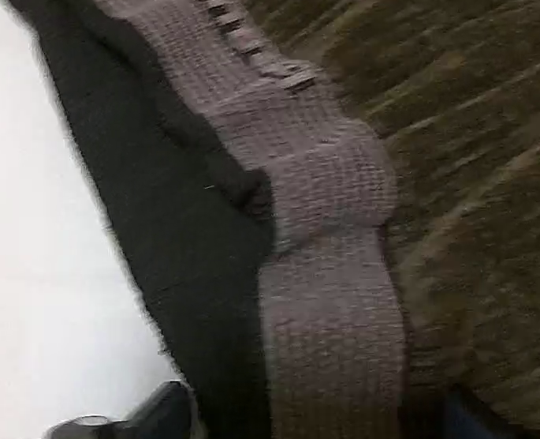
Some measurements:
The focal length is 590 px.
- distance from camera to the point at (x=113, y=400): 16 cm
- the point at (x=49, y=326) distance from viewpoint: 17 cm
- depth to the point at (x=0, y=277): 17 cm
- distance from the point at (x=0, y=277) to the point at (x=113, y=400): 6 cm
